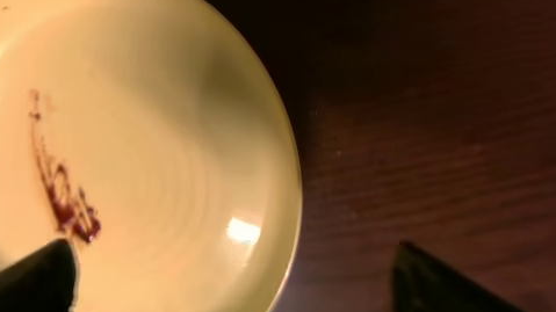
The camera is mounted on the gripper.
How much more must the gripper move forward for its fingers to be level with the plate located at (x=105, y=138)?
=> 9.0 cm
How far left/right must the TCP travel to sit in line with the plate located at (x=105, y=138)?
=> 5.9 cm left
